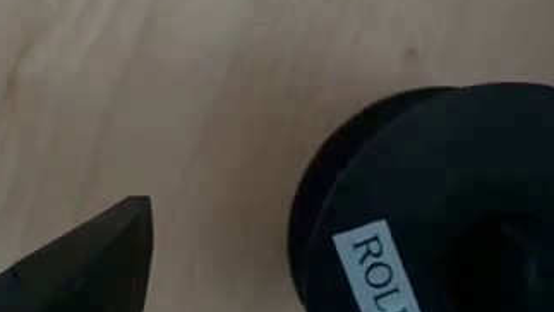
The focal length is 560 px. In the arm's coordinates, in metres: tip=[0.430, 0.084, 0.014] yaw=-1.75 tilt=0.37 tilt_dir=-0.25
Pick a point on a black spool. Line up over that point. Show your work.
Black spool: at (487, 266)
Going straight down, the gripper lands at: (308, 221)
Error right in the picture ~ 0.027 m
Error up in the picture ~ -0.004 m
Picture right, in the arm's axes = (cos(yaw), sin(yaw)) = (cos(-1.75), sin(-1.75)) = (-0.178, -0.984)
Picture up, in the arm's axes = (-sin(yaw), cos(yaw)) = (0.984, -0.178)
Move = error right * picture right + error up * picture up = 0.027 * (-0.178, -0.984) + (-0.004) * (0.984, -0.178) = (-0.009, -0.026) m
Target = tip + move = (0.430, 0.084) + (-0.009, -0.026) = (0.421, 0.058) m
Distance to move = sqrt((-0.009)**2 + (-0.026)**2) = 0.028 m
Lined up to begin with (within 0.02 m)? 0.028 >= 0.02, so no
